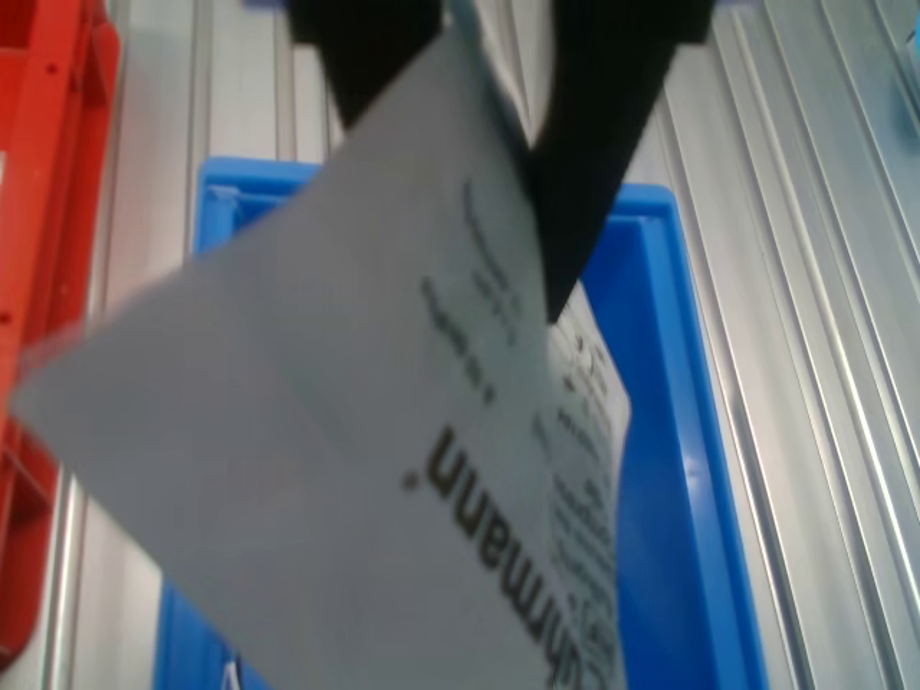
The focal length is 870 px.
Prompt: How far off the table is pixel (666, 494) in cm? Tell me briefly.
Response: Its height is 10.6 cm.

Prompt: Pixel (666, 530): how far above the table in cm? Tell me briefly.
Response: Its height is 10.2 cm.

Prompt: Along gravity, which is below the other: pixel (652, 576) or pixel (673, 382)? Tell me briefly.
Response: Pixel (652, 576) is lower.

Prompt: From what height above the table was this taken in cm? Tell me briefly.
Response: The camera is at 34.6 cm.

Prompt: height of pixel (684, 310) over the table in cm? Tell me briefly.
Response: It's 12.1 cm up.

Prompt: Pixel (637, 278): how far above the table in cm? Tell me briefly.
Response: Its height is 11.0 cm.

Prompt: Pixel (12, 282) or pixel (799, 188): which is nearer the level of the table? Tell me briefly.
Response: It's pixel (799, 188).

